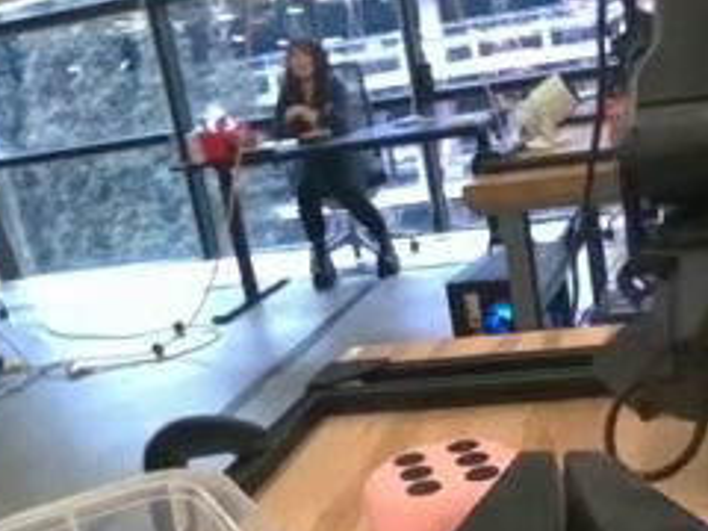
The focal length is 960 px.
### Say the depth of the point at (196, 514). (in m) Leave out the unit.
0.34

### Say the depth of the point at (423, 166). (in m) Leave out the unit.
4.66

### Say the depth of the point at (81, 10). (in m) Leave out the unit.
5.45

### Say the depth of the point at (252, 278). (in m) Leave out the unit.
4.83

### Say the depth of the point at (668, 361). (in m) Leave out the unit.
0.49

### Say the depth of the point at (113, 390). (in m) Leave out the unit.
3.99

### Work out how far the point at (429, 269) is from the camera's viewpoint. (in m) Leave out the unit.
4.70

